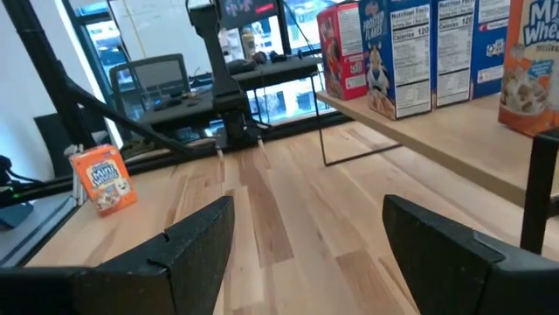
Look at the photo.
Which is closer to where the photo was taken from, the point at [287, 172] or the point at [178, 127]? the point at [287, 172]
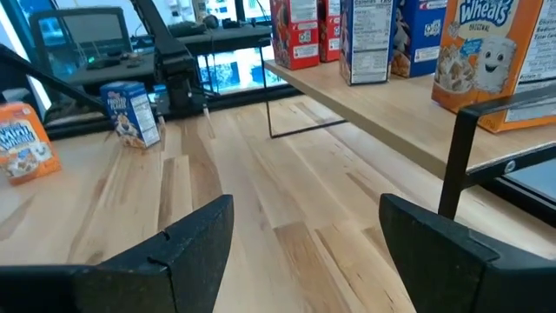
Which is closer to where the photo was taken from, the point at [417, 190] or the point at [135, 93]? the point at [417, 190]
